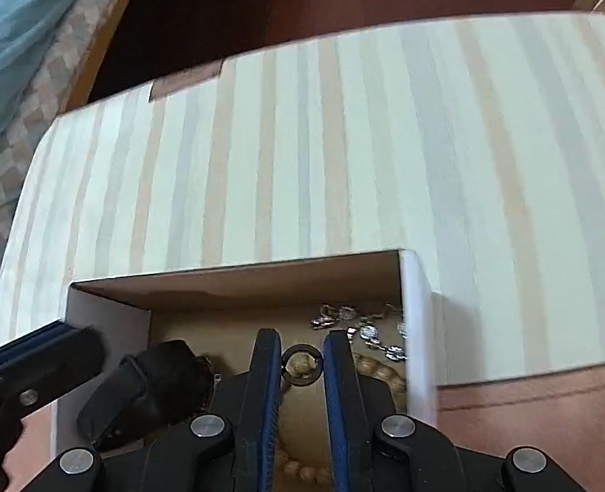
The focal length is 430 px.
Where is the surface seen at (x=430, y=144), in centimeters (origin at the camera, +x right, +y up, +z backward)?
(7.3, 5.8, -23.2)

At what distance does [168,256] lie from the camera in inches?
10.95

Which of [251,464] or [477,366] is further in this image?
[477,366]

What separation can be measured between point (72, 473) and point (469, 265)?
191 millimetres

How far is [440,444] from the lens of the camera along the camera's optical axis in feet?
0.248

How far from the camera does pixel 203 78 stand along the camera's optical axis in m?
0.322

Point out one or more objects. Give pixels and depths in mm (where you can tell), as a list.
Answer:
- darker ring (303, 361)
- black watch (159, 376): 192 mm

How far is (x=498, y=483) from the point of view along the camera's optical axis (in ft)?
0.219

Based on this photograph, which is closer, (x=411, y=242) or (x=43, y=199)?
(x=411, y=242)

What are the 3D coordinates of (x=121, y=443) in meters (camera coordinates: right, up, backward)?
(-0.092, -0.102, -0.189)

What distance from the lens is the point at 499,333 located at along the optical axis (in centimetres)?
18.8

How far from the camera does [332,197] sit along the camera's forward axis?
0.245 m

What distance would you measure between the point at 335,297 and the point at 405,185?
0.244ft

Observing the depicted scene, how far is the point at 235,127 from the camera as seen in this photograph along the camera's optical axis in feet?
0.956

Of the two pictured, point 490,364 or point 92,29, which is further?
point 92,29

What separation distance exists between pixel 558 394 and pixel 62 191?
411mm

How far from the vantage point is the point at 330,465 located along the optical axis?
19.5 cm

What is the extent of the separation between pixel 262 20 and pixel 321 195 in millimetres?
942
